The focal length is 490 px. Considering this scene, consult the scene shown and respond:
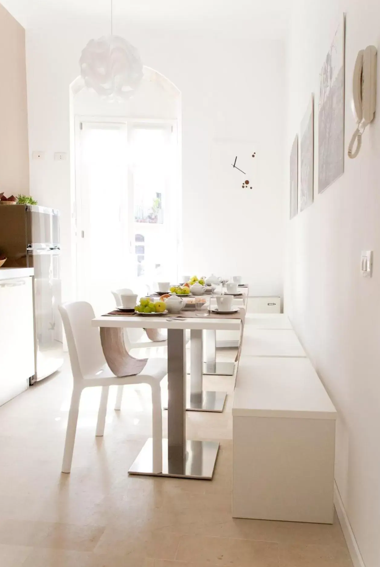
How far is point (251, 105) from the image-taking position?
529 centimetres

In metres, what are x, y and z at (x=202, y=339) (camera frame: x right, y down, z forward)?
(0.09, 0.41, 3.59)

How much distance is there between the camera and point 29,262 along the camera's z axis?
12.6ft

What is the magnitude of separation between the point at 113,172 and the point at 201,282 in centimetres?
254

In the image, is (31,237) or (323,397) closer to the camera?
(323,397)

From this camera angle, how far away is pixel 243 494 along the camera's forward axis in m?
1.91

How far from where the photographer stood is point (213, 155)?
5.32 m

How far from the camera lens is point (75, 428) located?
7.67ft

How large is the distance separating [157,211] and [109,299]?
117 cm

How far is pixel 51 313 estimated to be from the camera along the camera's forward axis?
4.15m

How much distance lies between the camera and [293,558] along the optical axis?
167 cm

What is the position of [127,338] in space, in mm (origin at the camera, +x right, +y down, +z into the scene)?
(-403, 353, 3161)

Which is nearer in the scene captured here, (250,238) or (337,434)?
(337,434)

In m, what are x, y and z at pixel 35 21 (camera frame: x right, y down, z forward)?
(-1.55, -2.63, 4.96)

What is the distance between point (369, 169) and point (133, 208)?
4337 mm

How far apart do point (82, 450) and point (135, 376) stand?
59cm

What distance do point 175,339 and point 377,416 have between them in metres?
1.10

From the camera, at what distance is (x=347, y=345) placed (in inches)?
75.2

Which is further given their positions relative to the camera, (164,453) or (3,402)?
(3,402)

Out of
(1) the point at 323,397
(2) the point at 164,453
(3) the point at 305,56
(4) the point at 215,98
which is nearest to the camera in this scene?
(1) the point at 323,397

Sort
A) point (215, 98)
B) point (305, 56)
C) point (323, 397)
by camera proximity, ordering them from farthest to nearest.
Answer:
point (215, 98)
point (305, 56)
point (323, 397)

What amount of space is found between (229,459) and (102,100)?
2375 millimetres

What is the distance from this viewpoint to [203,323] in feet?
6.81
